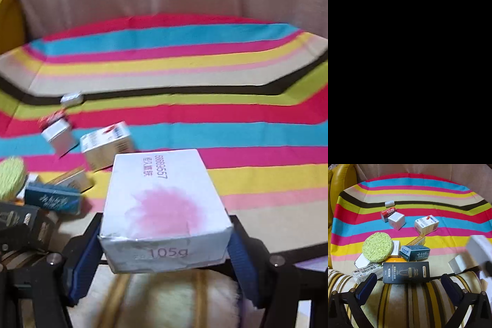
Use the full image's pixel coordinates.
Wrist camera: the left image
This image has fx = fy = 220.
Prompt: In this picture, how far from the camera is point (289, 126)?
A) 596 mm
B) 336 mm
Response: B) 336 mm

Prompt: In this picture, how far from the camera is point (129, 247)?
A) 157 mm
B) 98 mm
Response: B) 98 mm

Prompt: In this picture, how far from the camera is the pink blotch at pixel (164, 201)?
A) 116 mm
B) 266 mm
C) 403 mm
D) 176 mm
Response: A) 116 mm

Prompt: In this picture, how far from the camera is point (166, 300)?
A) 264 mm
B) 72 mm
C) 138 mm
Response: C) 138 mm

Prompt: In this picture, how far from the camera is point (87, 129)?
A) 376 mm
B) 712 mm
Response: A) 376 mm

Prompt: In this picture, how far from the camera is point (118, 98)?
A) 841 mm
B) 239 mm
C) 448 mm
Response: C) 448 mm

